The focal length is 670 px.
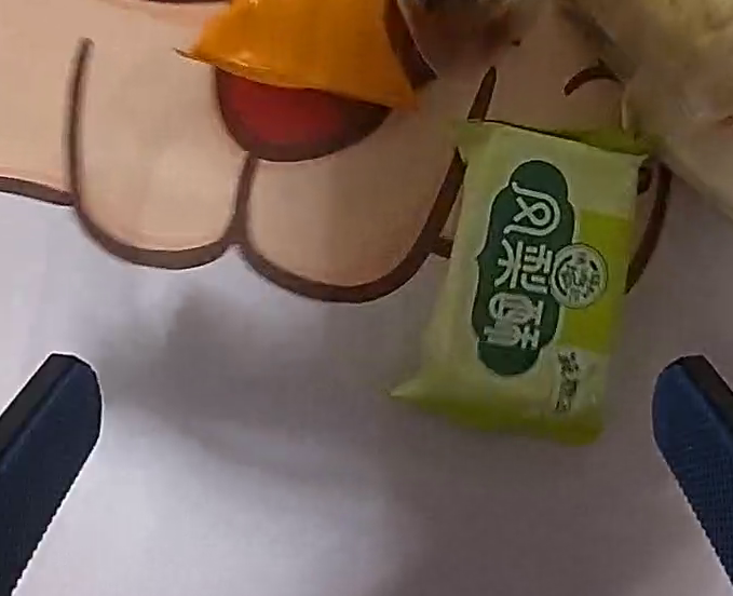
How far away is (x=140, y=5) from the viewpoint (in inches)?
5.66

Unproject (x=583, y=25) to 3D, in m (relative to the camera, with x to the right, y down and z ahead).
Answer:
(0.055, -0.066, 0.149)

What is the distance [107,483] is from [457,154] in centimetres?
11.2

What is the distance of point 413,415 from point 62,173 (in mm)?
99

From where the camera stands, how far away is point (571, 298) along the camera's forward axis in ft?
0.43

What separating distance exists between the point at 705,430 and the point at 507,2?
9.2 cm

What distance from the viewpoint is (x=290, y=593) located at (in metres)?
0.15

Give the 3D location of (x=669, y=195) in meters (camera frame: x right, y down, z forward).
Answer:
(0.075, -0.023, 0.150)

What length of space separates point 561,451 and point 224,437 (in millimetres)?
77

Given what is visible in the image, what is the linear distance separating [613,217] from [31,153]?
134 millimetres

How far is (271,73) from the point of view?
13.1 cm

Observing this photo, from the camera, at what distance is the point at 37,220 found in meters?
0.14

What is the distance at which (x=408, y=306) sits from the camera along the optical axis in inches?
5.80

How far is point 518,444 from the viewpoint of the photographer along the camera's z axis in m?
0.15

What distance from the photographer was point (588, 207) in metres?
0.13

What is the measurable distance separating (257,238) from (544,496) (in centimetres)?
9.0

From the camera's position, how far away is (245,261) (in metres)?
0.15

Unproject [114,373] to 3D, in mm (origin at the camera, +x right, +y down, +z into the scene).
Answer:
(-57, 19, 145)
